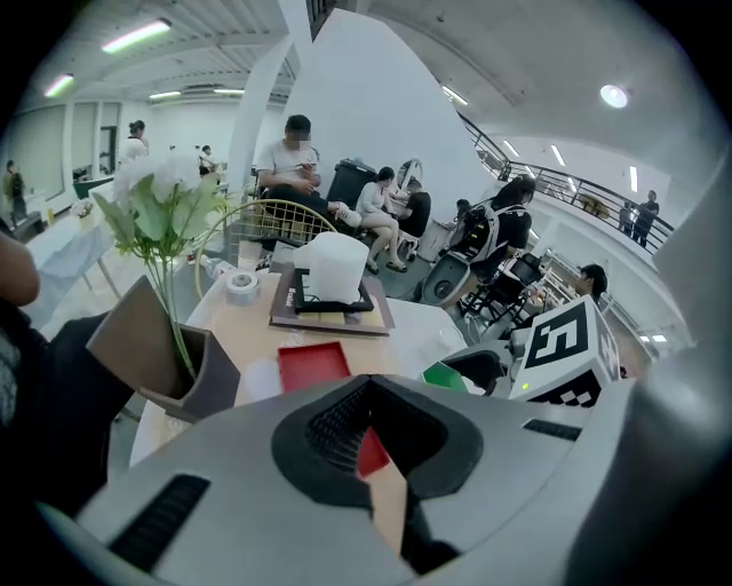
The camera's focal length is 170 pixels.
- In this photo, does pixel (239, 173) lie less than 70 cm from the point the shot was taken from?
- Nope.
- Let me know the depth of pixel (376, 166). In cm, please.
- The depth is 238.3 cm.
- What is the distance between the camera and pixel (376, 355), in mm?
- The depth is 307 mm.
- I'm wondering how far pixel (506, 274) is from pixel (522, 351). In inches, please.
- I get 91.6 in.
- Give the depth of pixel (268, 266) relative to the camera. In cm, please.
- About 57.6 cm from the camera.
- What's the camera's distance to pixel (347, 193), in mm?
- Maybe 2093 mm.
